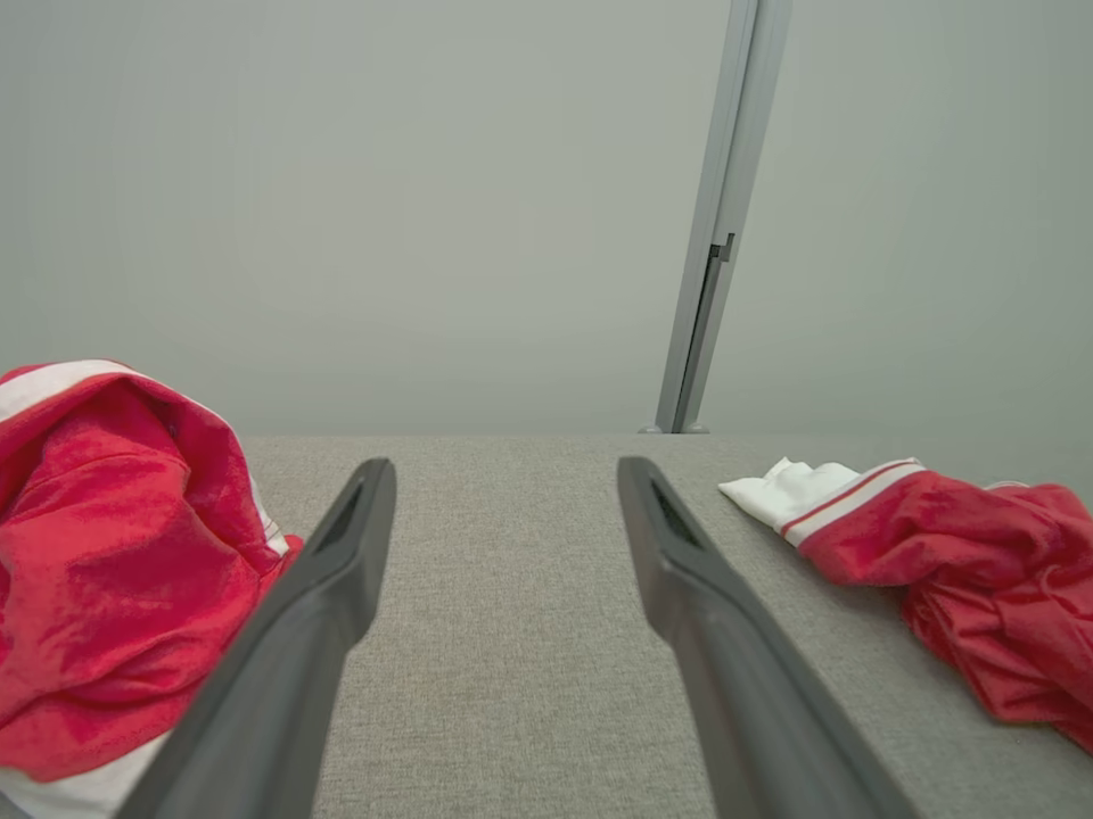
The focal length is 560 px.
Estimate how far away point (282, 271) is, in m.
0.638
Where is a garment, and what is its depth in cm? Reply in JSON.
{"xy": [1078, 612], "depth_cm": 21.3}
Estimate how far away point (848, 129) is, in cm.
64.2
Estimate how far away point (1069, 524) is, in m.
0.213
